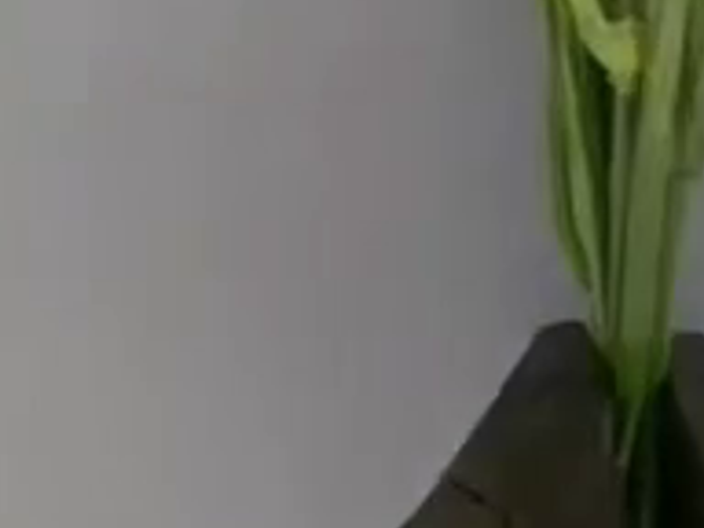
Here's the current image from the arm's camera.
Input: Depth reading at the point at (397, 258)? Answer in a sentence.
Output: It's roughly 4.2 in from the lens.
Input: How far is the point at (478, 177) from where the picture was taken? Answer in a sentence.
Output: The camera is 4.1 in from the point at (478, 177).
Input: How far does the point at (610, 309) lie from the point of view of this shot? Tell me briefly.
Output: Roughly 4.0 in.
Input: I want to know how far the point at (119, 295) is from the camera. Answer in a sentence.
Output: I'd say 4.5 in.
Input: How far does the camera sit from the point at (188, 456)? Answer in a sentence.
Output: It's roughly 4.5 in from the lens.
